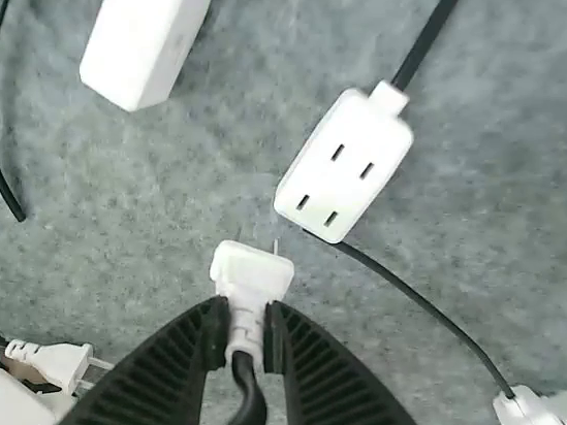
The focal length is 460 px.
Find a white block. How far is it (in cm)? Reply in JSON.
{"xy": [147, 38], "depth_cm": 14.5}
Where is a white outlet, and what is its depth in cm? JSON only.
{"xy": [343, 167], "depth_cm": 16.8}
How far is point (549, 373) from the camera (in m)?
0.228
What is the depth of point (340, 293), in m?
0.215
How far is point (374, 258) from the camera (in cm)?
20.6
